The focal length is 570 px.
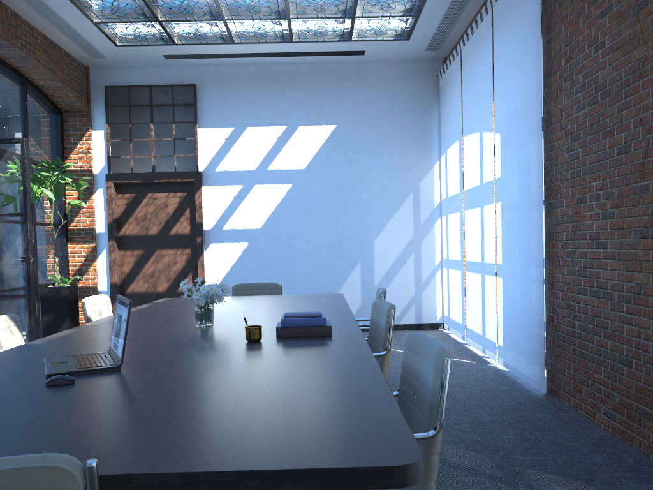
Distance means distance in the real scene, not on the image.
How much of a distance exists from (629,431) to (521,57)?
322cm

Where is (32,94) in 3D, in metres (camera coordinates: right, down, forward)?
(-3.93, -2.31, 7.55)

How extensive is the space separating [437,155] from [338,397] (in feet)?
23.4

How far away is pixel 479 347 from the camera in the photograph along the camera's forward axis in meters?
6.52

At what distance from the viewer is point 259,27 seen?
275 inches

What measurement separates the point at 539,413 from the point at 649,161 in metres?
1.99

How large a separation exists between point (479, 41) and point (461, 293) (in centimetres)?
302

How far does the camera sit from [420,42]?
25.0ft

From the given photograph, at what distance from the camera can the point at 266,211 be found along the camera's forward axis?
27.6ft

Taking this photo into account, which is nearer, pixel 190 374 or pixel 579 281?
pixel 190 374

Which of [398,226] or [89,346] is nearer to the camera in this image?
[89,346]

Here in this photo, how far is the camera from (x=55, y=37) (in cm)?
710

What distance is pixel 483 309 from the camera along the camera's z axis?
20.8 feet

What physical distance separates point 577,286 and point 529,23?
2.28 meters

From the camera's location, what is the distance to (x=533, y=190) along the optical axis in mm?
4773

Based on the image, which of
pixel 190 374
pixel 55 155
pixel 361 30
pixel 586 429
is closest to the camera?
pixel 190 374

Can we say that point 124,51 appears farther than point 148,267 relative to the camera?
No

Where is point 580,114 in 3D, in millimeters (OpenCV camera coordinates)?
(1823, -1097, 4053)

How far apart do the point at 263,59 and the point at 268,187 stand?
183 cm

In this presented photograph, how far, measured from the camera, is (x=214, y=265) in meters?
8.42

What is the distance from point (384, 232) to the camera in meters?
8.43

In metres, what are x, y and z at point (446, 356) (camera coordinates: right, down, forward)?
(0.41, 0.31, 1.95)

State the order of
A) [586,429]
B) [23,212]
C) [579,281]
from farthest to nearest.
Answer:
[23,212] > [579,281] > [586,429]
